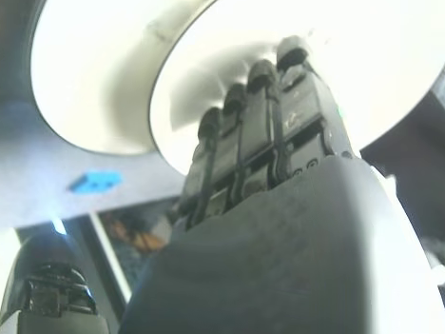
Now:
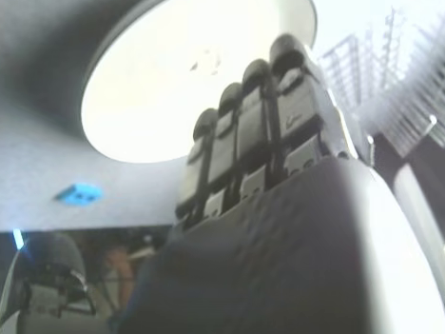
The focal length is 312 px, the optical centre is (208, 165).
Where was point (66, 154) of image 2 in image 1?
[63, 146]
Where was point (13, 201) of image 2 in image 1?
[19, 200]
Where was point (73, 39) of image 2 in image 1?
out of view
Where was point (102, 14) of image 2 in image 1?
out of view
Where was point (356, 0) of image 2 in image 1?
out of view
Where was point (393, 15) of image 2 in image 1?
out of view
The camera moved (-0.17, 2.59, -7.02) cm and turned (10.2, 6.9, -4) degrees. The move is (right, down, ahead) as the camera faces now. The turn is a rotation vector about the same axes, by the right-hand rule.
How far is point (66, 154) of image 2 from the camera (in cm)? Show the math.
In image 1: (63, 146)
Lens distortion: small
With the camera's turn undone = (63, 146) rotated by (-10.2, -6.9, 4) degrees = (14, 190)
Shift in x = 14 - 66 = -52 px
Pixels from centre = 14 - 208 = -194 px
Depth = (focal length · move right - pixels from centre · move ahead) / shift = (312 · (-0.17) - (-194) · (-7.02)) / (-52) = (-53.04 - 1361.88) / (-52) = -1414.92 / (-52) = 27.2 cm
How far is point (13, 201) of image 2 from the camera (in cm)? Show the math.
In image 1: (19, 200)
Lens distortion: small
With the camera's turn undone = (19, 200) rotated by (-10.2, -6.9, 4) degrees = (-49, 247)
Shift in x = -49 - 13 = -62 px
Pixels from centre = -49 - 208 = -257 px
Depth = (focal length · move right - pixels from centre · move ahead) / shift = (312 · (-0.17) - (-257) · (-7.02)) / (-62) = (-53.04 - 1804.14) / (-62) = -1857.18 / (-62) = 30.0 cm
